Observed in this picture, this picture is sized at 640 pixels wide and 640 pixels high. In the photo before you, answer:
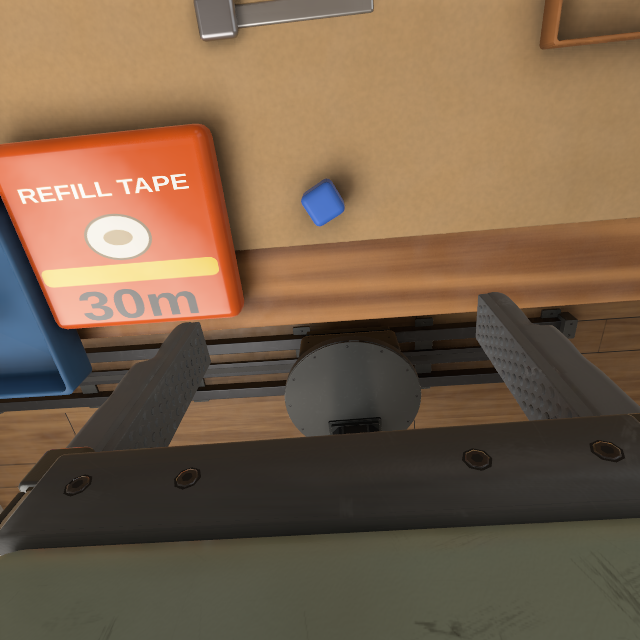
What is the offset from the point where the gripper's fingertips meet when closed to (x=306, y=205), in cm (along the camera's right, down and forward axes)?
(-2.0, -11.7, 22.9)

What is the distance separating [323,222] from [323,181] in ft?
0.13

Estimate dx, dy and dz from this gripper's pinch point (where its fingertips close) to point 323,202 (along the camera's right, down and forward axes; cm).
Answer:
(-0.4, -11.9, 22.7)

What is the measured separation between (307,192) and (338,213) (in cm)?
3.7

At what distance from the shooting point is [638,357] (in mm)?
1397

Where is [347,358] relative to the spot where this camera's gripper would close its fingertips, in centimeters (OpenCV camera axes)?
(7.2, 10.7, 98.4)

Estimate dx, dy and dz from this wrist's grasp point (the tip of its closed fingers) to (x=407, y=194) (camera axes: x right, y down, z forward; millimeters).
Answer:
(84, -134, 251)

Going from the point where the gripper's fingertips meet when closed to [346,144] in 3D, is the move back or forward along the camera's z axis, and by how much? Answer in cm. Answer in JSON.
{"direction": "forward", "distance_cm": 23.1}

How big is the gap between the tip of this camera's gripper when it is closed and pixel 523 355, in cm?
7.1

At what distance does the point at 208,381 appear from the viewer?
1.49 m

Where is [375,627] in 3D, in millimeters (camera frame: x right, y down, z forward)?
(6, 36, 46)

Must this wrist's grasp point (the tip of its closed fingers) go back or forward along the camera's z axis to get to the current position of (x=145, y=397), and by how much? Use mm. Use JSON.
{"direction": "back", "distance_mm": 45}

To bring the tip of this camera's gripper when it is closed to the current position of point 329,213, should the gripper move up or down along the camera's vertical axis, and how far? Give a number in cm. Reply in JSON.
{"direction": "up", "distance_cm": 10.9}

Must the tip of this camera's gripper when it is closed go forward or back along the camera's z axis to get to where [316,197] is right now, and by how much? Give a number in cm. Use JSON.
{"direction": "forward", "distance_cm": 22.5}

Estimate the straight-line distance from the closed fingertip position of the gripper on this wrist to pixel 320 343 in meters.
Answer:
1.00

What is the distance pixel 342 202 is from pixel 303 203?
39 millimetres

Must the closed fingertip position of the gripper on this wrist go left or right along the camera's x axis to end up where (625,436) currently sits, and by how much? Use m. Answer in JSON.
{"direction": "right", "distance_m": 0.045}

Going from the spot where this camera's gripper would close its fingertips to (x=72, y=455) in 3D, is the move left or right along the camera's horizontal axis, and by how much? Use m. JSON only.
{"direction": "left", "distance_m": 0.057}

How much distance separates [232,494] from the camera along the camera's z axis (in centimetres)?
6.7

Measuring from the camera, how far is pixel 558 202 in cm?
41.5
